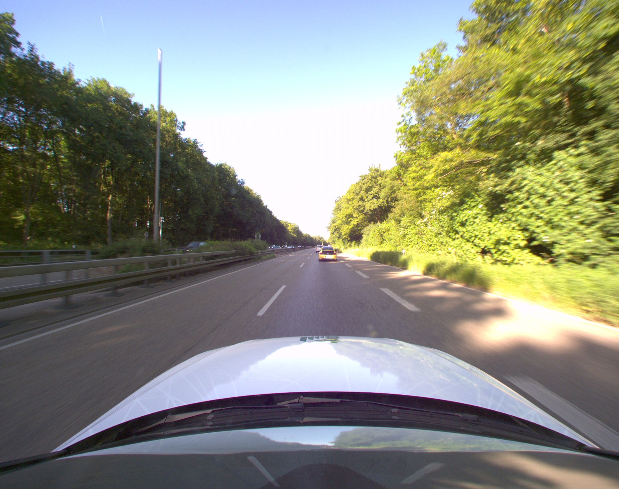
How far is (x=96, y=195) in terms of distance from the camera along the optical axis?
2758 centimetres

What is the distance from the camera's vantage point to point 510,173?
32.3 ft

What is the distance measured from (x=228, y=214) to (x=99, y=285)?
2390 inches

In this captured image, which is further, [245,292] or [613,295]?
[245,292]

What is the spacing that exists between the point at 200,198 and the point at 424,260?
38.2 metres

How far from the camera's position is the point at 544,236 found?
899 cm

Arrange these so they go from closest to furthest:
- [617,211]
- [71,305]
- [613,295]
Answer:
[613,295] → [71,305] → [617,211]

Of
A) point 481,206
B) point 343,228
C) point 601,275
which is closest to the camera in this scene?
point 601,275

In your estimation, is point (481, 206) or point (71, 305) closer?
point (71, 305)

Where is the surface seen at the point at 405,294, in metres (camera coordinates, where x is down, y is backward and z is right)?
(1.50, -7.26, 2.90)

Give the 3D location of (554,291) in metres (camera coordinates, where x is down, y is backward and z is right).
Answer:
(1.13, -5.75, 5.97)

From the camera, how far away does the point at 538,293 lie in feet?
20.1

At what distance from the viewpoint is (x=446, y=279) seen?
34.5 ft

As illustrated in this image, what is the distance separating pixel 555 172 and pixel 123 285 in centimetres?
1572

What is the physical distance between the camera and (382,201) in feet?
142

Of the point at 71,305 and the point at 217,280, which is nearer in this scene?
the point at 71,305

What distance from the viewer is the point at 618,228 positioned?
713 centimetres

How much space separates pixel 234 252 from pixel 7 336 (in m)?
12.7

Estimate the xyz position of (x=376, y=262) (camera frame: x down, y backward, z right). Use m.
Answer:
(1.63, -22.07, 6.19)

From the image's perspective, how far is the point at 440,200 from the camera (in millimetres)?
14882

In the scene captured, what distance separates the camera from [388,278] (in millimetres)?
11113

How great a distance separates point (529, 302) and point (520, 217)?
18.6ft

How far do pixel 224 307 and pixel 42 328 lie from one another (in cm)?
322
